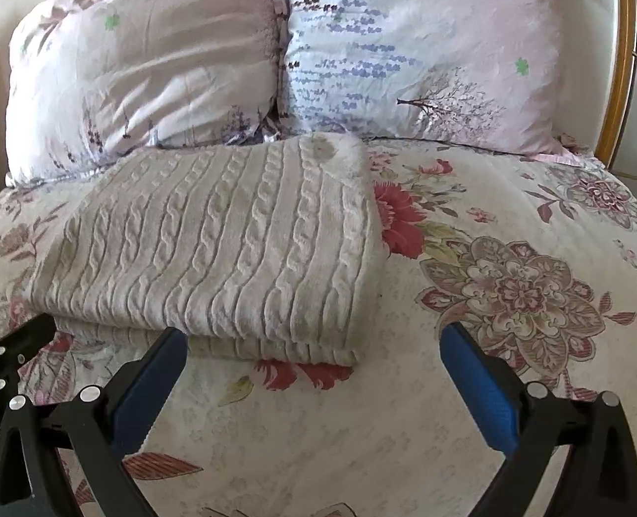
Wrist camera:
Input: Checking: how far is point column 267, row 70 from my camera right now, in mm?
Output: 322
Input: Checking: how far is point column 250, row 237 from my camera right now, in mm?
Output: 171
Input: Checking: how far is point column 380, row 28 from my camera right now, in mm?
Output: 267
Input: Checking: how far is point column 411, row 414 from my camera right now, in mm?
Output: 130
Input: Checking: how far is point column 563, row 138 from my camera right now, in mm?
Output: 389
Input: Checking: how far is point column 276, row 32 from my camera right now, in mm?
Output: 307
